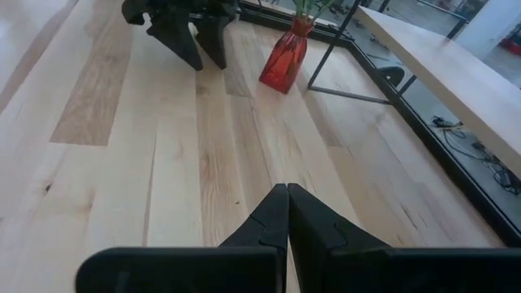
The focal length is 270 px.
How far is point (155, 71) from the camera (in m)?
0.357
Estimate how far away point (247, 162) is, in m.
0.299
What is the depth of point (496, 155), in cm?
20.3
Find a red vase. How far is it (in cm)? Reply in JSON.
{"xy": [279, 73], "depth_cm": 41.4}
